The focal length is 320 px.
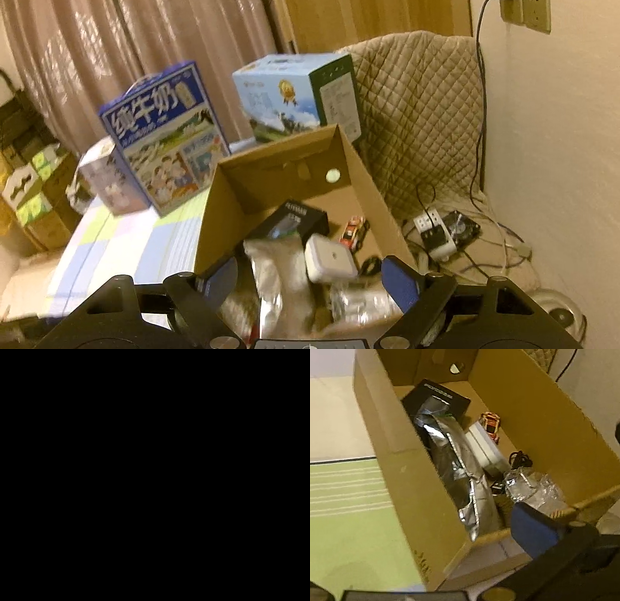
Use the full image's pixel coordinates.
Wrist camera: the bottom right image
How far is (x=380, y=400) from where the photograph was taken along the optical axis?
33.4 centimetres

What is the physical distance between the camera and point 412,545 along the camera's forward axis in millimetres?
329

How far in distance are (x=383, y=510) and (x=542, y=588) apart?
1.016ft

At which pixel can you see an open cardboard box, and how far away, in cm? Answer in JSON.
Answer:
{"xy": [542, 396], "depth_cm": 41.9}

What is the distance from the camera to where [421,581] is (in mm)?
322

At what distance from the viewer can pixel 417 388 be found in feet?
1.447

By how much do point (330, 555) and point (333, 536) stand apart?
0.077 ft

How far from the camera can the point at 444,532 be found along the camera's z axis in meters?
0.249

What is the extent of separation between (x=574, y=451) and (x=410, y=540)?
22.6cm

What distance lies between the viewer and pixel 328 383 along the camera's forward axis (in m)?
0.459

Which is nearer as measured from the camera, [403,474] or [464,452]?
[403,474]

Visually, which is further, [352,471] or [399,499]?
[352,471]

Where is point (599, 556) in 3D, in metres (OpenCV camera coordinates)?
(0.042, 0.026, 0.090)

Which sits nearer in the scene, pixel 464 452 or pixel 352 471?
pixel 464 452

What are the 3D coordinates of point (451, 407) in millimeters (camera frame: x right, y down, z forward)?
(-18, -92, 435)

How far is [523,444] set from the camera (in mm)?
473

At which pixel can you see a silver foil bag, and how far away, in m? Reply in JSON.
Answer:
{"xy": [465, 473], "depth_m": 0.326}

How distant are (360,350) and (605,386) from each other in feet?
2.331

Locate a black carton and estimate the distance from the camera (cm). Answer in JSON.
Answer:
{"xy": [436, 399], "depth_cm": 43.8}

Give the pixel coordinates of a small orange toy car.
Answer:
(491, 424)

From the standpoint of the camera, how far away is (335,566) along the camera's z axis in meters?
0.299
